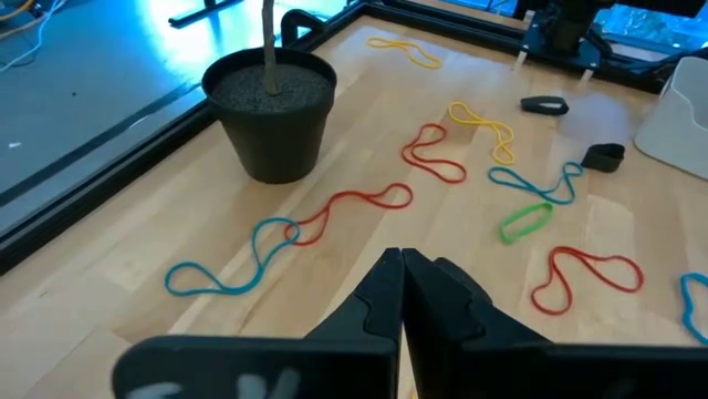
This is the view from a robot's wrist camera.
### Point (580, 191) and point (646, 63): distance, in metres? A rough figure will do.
0.37 m

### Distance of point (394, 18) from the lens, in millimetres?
680 mm

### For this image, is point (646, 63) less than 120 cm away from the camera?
yep

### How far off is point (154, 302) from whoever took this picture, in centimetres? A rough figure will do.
28 cm

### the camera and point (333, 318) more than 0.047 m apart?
yep

